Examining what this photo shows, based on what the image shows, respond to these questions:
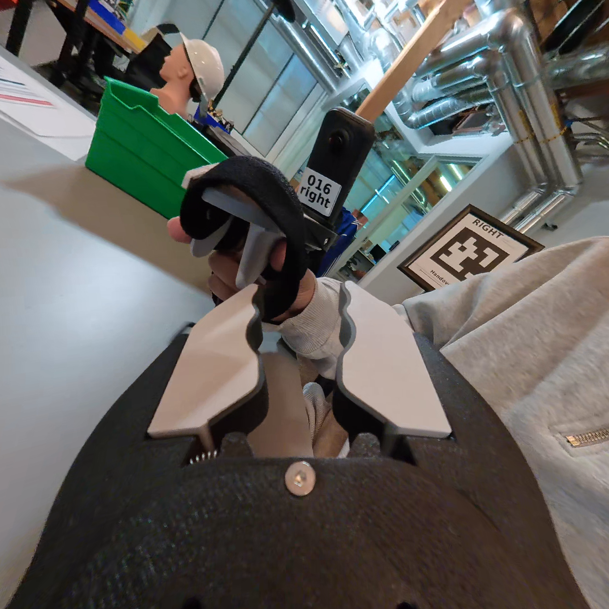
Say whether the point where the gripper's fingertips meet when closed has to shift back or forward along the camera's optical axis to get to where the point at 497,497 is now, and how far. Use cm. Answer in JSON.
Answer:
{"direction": "back", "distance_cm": 9.4}

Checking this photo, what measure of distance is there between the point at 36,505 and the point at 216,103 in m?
3.27

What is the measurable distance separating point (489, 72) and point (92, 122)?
2847 millimetres

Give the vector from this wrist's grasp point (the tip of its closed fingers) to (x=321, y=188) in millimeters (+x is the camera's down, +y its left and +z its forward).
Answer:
(-95, -17, 88)

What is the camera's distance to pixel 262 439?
0.20 metres

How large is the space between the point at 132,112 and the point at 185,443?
1.233 feet

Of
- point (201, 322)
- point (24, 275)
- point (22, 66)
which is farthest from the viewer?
point (22, 66)

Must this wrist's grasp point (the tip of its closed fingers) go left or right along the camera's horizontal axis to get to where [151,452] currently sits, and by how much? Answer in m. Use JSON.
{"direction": "left", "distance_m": 0.034}

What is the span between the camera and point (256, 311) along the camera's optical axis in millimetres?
104

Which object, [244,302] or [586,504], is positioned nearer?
[244,302]

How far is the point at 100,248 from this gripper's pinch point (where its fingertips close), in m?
0.21

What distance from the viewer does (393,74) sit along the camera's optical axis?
2.31m

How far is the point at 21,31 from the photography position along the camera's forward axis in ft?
2.23

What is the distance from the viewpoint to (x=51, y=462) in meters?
0.12

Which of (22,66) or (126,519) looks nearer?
(126,519)

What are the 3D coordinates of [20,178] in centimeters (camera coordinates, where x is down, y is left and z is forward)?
(-11.2, 25.3, 22.7)

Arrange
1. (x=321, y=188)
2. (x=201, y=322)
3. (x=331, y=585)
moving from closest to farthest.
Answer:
1. (x=331, y=585)
2. (x=201, y=322)
3. (x=321, y=188)

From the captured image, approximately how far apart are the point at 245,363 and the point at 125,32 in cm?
486.8

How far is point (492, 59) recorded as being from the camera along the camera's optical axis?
1948 mm

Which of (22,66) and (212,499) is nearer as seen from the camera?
(212,499)

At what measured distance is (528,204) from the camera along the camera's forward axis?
2602mm

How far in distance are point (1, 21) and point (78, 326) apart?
3.39 m

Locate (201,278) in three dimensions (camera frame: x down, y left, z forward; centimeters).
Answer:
(-3.3, 12.7, 31.6)

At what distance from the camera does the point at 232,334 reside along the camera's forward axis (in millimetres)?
92

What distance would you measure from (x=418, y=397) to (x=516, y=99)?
10.270 feet

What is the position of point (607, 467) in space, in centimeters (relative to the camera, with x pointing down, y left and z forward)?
(11.5, -21.4, 18.0)

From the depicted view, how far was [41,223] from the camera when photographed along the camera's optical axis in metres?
0.21
